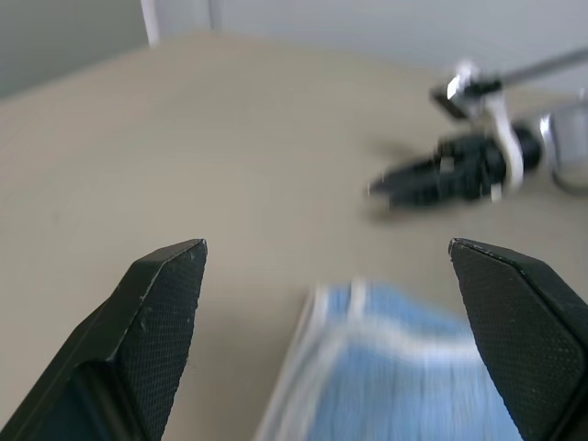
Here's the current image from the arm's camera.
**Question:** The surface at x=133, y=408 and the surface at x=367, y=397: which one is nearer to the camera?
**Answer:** the surface at x=133, y=408

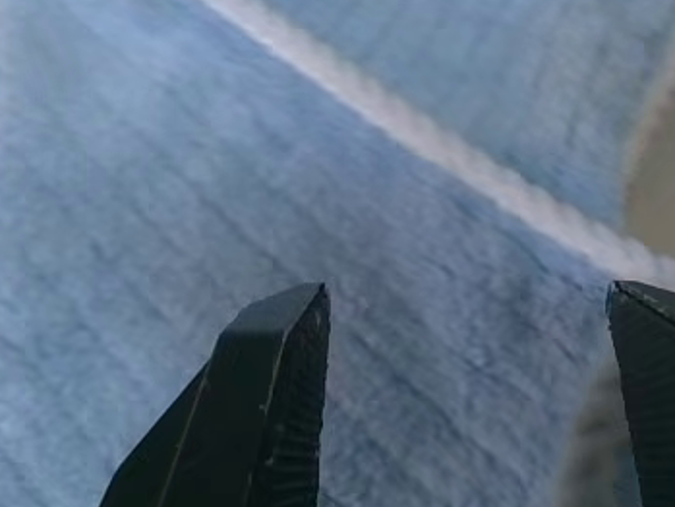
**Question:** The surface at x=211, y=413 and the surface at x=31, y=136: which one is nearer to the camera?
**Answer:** the surface at x=211, y=413

